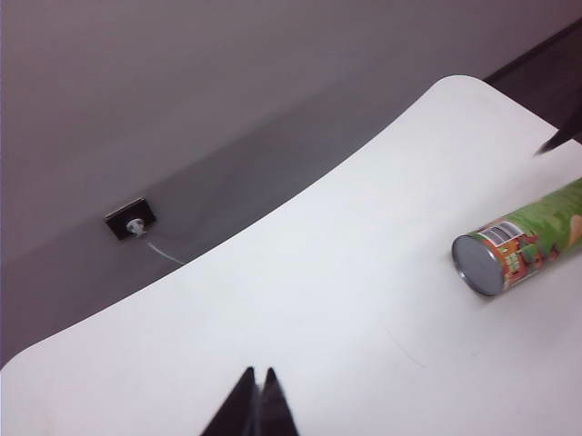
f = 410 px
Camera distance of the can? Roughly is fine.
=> 39 centimetres
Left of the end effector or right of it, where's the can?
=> Right
